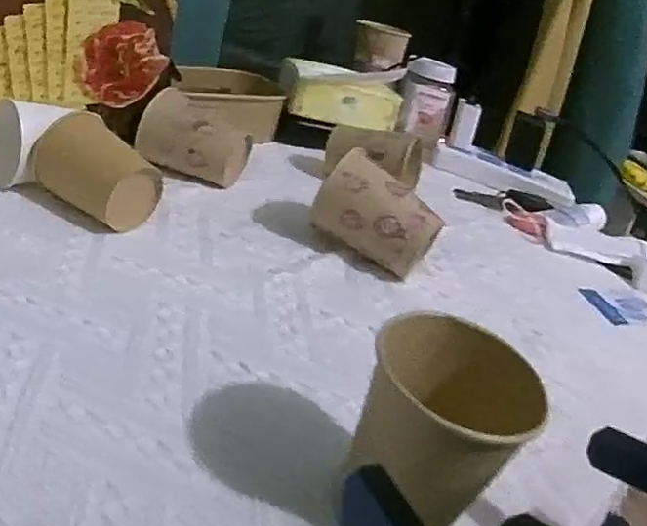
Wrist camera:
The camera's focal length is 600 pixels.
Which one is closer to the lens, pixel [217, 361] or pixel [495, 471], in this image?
pixel [495, 471]

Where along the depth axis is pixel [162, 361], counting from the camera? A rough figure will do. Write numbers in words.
three hundred millimetres

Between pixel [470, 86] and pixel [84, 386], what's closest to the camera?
pixel [84, 386]

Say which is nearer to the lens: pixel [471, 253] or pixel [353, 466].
pixel [353, 466]

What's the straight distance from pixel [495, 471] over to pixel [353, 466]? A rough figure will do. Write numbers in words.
fifty-nine millimetres

